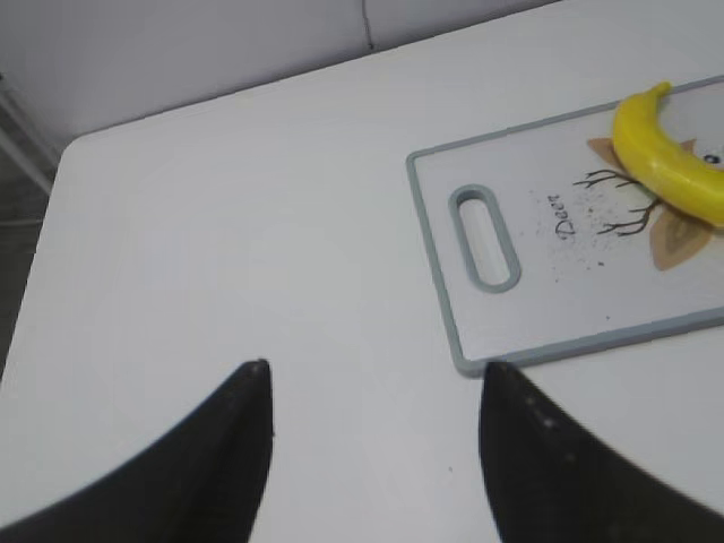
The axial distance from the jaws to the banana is 0.304 metres.
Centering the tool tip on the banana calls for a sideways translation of 0.230 metres right.
